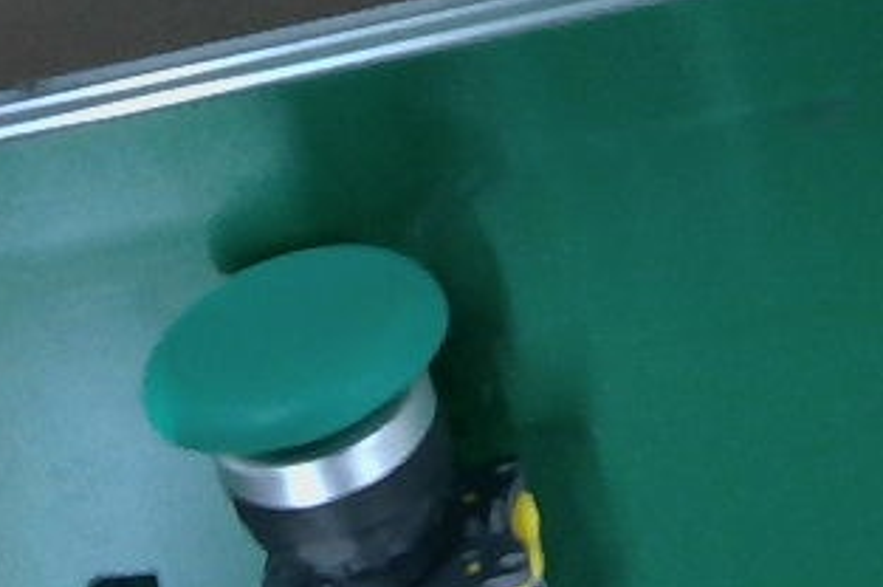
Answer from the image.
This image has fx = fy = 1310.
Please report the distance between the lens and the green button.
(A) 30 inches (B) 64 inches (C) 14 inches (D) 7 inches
(D) 7 inches
